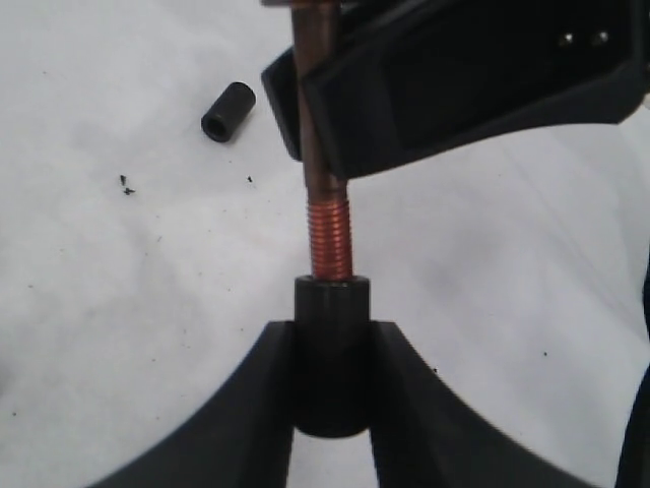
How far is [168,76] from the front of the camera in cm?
27.0

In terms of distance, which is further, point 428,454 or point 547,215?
point 547,215

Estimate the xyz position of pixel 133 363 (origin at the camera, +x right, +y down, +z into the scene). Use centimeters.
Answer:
(-7.3, 5.4, 19.2)

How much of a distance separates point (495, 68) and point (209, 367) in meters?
0.161

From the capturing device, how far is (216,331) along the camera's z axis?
0.698ft

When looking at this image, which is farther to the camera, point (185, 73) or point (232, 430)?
point (185, 73)

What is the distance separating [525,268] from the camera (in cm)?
33.4

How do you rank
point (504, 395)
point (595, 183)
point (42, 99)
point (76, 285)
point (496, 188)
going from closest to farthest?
point (76, 285)
point (42, 99)
point (504, 395)
point (496, 188)
point (595, 183)

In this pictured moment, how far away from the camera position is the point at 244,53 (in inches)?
12.16

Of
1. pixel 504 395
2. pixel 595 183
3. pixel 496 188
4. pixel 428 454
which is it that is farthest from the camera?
pixel 595 183

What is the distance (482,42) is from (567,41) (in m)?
0.017

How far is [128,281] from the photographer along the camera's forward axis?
20.6cm

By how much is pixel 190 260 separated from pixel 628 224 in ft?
1.243

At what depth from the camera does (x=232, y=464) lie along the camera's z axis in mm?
64

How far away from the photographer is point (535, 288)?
329 mm

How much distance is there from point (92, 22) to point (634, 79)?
0.843 feet

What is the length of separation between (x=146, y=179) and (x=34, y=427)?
4.35 inches

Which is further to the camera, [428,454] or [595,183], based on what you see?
[595,183]

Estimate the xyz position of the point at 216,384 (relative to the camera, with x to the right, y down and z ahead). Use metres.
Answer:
(-0.044, 0.065, 0.202)

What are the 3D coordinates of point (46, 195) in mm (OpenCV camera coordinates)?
(-115, -11, 207)

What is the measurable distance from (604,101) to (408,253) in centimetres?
19.3

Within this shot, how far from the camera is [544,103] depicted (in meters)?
0.095

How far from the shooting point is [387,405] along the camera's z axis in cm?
9.0
